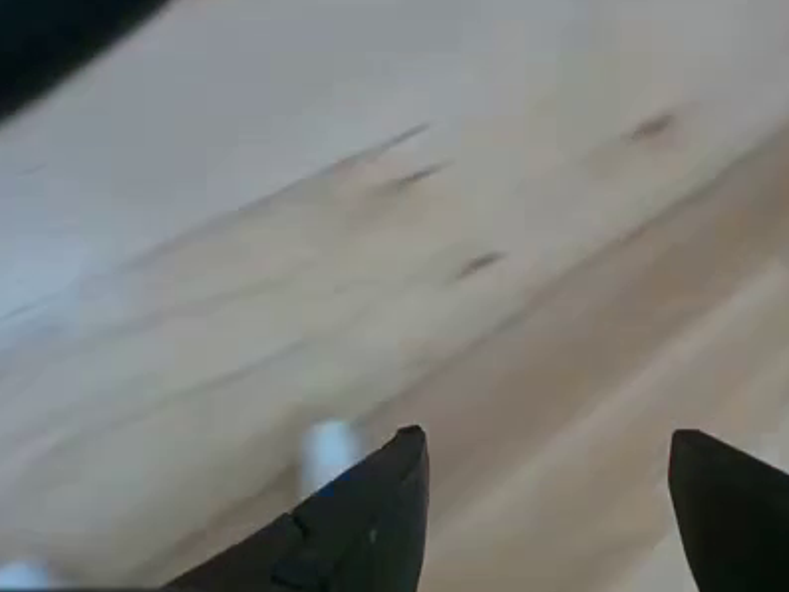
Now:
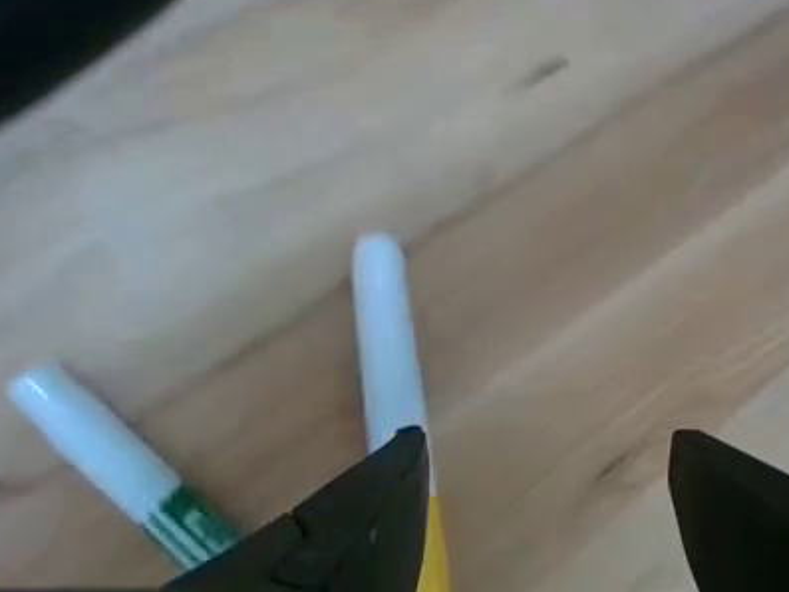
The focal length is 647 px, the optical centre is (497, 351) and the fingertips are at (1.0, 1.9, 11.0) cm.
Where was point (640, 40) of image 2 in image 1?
[565, 232]
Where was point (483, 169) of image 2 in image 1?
[425, 355]
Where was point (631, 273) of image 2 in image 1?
[555, 434]
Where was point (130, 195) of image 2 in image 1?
[104, 388]
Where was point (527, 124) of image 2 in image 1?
[467, 309]
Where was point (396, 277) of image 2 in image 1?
[344, 448]
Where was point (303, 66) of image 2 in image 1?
[271, 266]
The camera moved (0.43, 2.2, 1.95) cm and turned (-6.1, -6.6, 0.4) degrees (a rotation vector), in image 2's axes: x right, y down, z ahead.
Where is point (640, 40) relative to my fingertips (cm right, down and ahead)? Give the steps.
Same point in image 1: (565, 232)
Lens distortion: small
Corrected for the turn = (565, 232) rotated by (6.1, 6.6, -0.4) degrees = (643, 155)
Parallax in y = 155 − 40 = 115 px
Pixels from centre = 155 − 351 = -196 px
Depth = (focal length × move down − pixels from centre × move ahead) ÷ parallax = (647 × 2.2 − (-196) × 1.95) ÷ 115 = (1423.4 − (-382.2)) ÷ 115 = 1805.6 ÷ 115 = 15.7 cm
Right of the camera = (x − centre x) × depth ÷ focal length = (640 − 497) × 15.7 ÷ 647 = 3.5 cm
Down from the camera = (y − centre y) × depth ÷ focal length = (40 − 351) × 15.7 ÷ 647 = -7.5 cm
Offset = (right, down, depth) − fingertips = (3.5, -7.5, 15.7) − (1.0, 1.9, 11.0) = (2.5, -9.4, 4.7) cm
Would closing now pinch that exact spot? no
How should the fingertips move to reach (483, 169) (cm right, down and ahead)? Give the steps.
Same point in image 1: (425, 355)
Lens distortion: small
Corrected for the turn = (425, 355) rotated by (6.1, 6.6, -0.4) degrees = (500, 286)
Parallax in y = 286 − 169 = 117 px
Pixels from centre = 286 − 351 = -65 px
Depth = (focal length × move down − pixels from centre × move ahead) ÷ parallax = (647 × 2.2 − (-65) × 1.95) ÷ 117 = (1423.4 − (-126.75)) ÷ 117 = 1550.15 ÷ 117 = 13.2 cm
Right of the camera = (x − centre x) × depth ÷ focal length = (483 − 497) × 13.2 ÷ 647 = -0.3 cm
Down from the camera = (y − centre y) × depth ÷ focal length = (169 − 351) × 13.2 ÷ 647 = -3.7 cm
Offset = (right, down, depth) − fingertips = (-0.3, -3.7, 13.2) − (1.0, 1.9, 11.0) = (-1.3, -5.6, 2.2) cm
Would closing now pinch that exact spot? no
